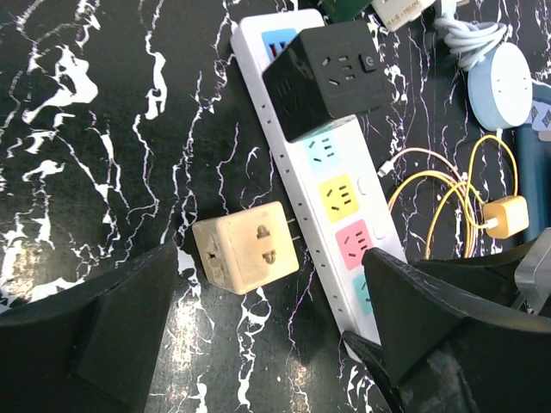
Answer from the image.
Assuming camera axes x right, y down, z forward, what's the position vector of the white power strip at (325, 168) with respect to the gripper fingertips, in mm?
(42, -53, 125)
